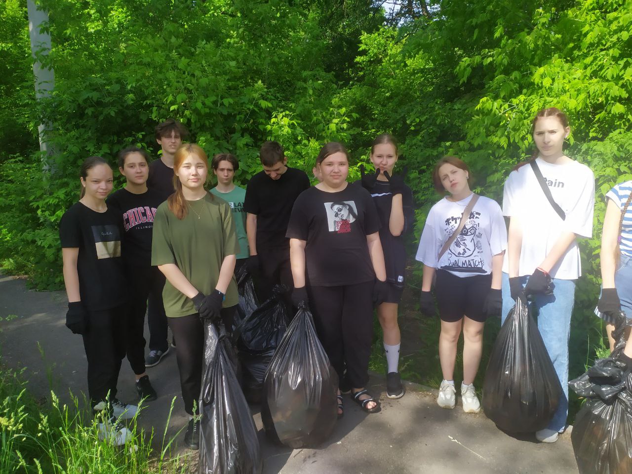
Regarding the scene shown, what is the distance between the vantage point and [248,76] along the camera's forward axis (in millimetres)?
6293

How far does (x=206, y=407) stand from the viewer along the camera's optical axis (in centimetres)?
221

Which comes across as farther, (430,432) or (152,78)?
(152,78)

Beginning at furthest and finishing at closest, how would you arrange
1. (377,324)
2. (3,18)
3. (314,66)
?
1. (3,18)
2. (314,66)
3. (377,324)

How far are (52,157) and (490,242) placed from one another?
6015mm

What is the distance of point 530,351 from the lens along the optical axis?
7.97 feet

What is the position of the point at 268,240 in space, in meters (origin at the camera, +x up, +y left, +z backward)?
(-0.03, 0.37, -3.43)

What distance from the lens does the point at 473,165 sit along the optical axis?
14.2 ft

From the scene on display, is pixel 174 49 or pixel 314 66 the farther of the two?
pixel 314 66

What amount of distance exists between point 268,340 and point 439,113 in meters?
5.11

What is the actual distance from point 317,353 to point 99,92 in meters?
5.33

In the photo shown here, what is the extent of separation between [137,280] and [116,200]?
578 mm

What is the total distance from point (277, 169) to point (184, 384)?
1663 millimetres

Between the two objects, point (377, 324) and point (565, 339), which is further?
point (377, 324)

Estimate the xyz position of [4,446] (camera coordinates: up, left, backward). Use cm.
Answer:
(-95, 141, -198)

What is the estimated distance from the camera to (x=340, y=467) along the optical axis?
2.41 m

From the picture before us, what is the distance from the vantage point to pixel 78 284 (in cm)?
250

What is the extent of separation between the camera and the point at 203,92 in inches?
205

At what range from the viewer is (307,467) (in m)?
2.42

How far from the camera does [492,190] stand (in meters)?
3.98

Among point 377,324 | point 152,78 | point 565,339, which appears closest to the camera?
point 565,339

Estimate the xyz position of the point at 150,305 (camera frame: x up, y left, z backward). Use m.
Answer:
(-0.57, 1.38, -3.65)

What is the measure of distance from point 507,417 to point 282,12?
6.42m
